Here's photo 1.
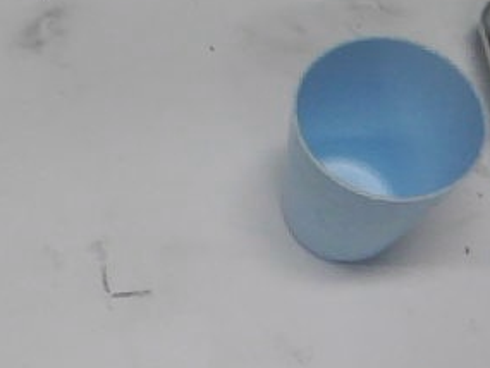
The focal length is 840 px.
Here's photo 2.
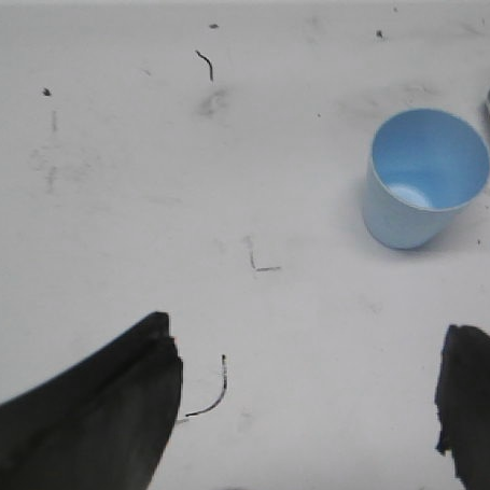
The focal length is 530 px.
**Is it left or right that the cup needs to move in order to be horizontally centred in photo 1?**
Left.

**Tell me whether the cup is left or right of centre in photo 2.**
Right.

